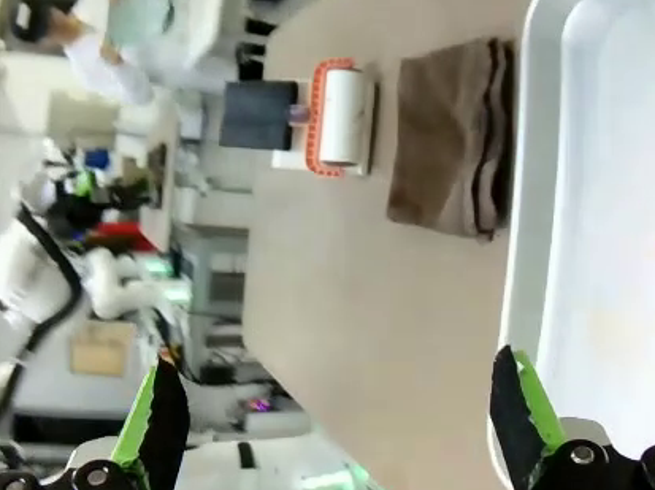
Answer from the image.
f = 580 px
Question: Can I get the width of the roll seen at (343, 84), in inches?
Answer: 1.8

Question: What's the span of the roll seen at (343, 84) along its longest direction, in inches?
Answer: 4.1

Question: Checking: how far is the roll seen at (343, 84) from my camera right now, in inches?
Answer: 24.6

